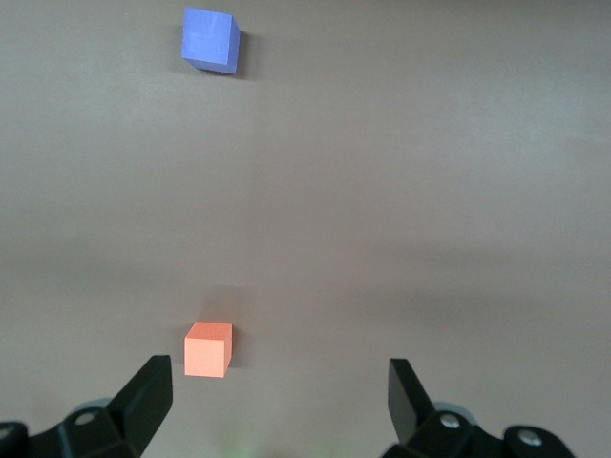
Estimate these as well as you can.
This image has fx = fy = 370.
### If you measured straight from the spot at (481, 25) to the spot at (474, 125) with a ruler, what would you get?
139 mm

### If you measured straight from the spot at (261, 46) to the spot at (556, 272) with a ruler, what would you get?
583 mm

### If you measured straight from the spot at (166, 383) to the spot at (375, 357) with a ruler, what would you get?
535 mm

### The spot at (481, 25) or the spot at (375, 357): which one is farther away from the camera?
the spot at (375, 357)

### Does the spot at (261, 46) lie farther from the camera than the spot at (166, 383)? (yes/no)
yes

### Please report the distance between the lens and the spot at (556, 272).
600 mm

